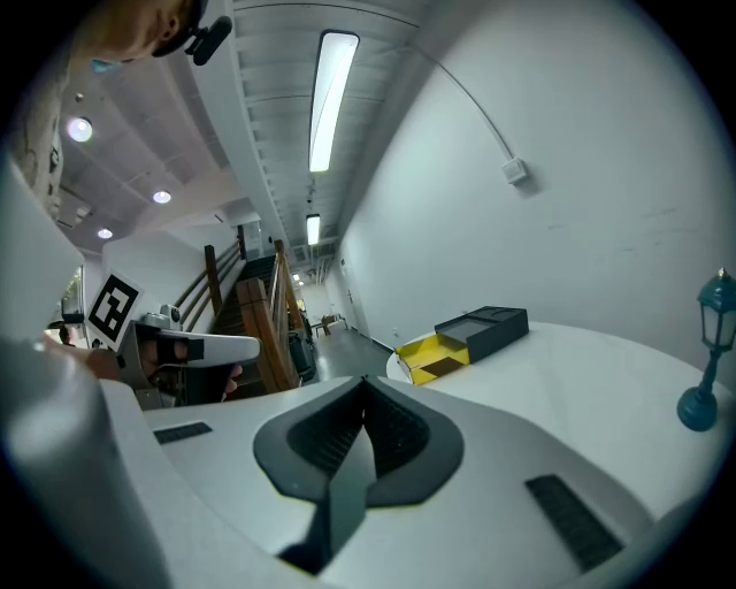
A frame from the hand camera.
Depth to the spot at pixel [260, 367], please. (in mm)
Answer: 977 millimeters
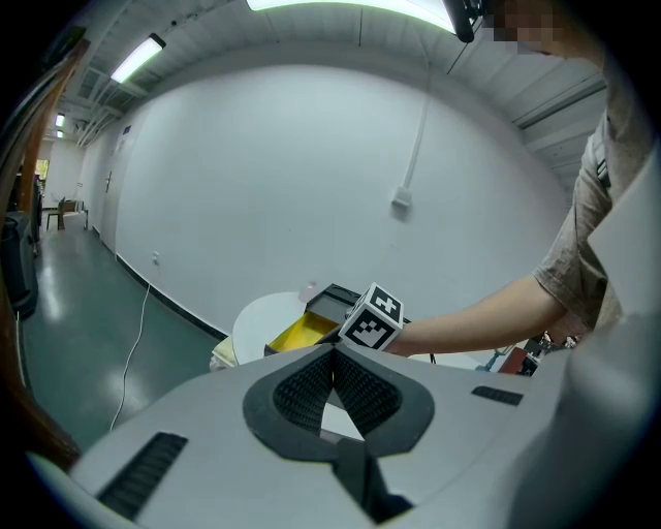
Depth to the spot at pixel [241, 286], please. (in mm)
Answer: 945 millimeters
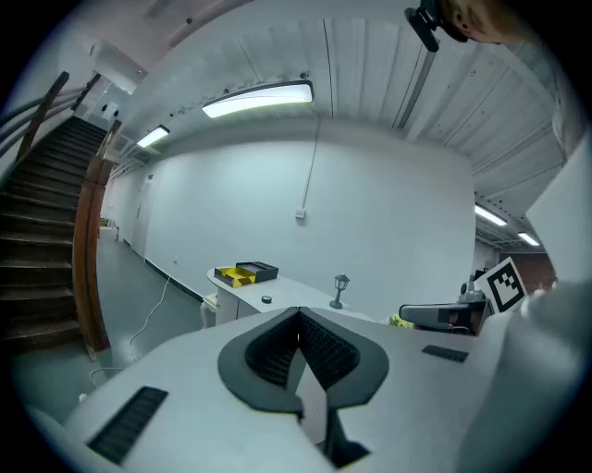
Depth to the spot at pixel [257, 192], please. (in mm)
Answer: 1491 millimeters
